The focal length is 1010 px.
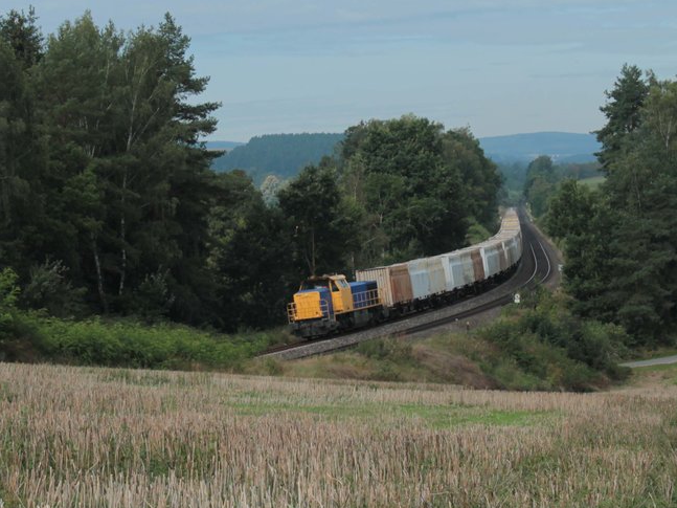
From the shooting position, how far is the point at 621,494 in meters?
10.9

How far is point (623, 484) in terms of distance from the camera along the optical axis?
11.4m

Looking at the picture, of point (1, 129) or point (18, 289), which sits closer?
point (18, 289)

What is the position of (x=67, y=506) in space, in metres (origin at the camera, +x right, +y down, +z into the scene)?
(-2.32, 2.16, 8.75)

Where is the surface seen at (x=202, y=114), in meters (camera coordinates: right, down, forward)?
(-10.35, -10.60, 76.90)

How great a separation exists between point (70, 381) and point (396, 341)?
23.3 metres

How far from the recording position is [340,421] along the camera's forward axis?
17.2m

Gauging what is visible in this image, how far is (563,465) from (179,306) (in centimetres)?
4871

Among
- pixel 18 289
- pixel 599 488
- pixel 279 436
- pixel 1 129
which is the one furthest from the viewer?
pixel 1 129

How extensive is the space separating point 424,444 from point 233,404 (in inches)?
312

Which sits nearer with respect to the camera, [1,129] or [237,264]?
[1,129]

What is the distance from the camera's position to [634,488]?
37.3ft

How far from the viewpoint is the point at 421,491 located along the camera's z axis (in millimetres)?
9596

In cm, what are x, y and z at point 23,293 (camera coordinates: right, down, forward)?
(-1395, 176, 4509)

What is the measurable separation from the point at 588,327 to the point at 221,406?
42.5m

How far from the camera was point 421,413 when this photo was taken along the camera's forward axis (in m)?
21.4

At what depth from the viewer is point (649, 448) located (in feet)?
51.4

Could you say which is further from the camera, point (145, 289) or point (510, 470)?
point (145, 289)

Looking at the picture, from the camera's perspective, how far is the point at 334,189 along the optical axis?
69.3m

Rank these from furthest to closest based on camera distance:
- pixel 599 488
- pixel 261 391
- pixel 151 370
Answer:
1. pixel 151 370
2. pixel 261 391
3. pixel 599 488

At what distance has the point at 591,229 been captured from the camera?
247 feet

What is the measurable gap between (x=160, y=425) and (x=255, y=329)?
163ft

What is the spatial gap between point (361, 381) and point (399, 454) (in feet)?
77.0
